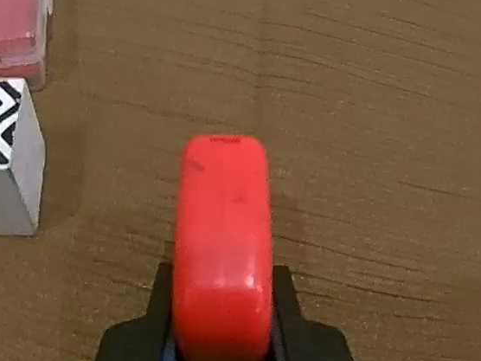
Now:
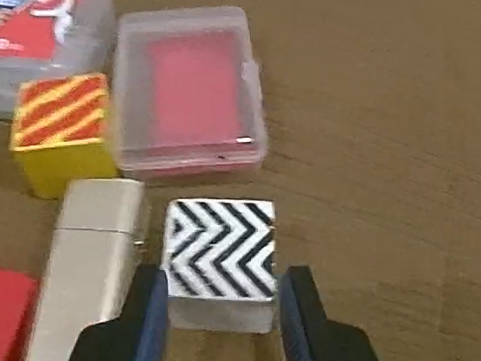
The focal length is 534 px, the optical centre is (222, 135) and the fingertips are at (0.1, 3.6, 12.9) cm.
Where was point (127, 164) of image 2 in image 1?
out of view
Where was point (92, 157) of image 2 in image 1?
out of view
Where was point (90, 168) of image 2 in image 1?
out of view
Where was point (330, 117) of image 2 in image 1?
[133, 31]
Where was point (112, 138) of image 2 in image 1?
out of view
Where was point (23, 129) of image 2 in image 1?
out of view
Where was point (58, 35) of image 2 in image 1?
out of view
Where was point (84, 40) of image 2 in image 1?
out of view
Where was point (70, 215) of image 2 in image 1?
out of view
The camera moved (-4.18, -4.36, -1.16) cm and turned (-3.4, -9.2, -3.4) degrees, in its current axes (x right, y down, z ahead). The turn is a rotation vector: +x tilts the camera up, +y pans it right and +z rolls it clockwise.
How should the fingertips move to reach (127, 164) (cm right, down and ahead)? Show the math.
In image 1: out of view, so can't triangulate
Depth ≈ 17.1 cm
Right of the camera = (x − centre x) × depth ÷ focal length = (127 − 222) × 17.1 ÷ 534 = -3.0 cm
Down from the camera = (y − centre y) × depth ÷ focal length = (164 − 135) × 17.1 ÷ 534 = 0.9 cm
From the fingertips = (right, down, depth) − fingertips = (-3.0, 0.9, 17.1) − (0.1, 3.6, 12.9) = (-3.1, -2.7, 4.2) cm
Between the fingers? no
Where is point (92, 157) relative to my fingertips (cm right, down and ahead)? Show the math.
In image 1: out of view, so can't triangulate
Depth ≈ 16.3 cm
Right of the camera = (x − centre x) × depth ÷ focal length = (92 − 222) × 16.3 ÷ 534 = -4.0 cm
Down from the camera = (y − centre y) × depth ÷ focal length = (157 − 135) × 16.3 ÷ 534 = 0.7 cm
From the fingertips = (right, down, depth) − fingertips = (-4.0, 0.7, 16.3) − (0.1, 3.6, 12.9) = (-4.1, -2.9, 3.4) cm
Between the fingers? no
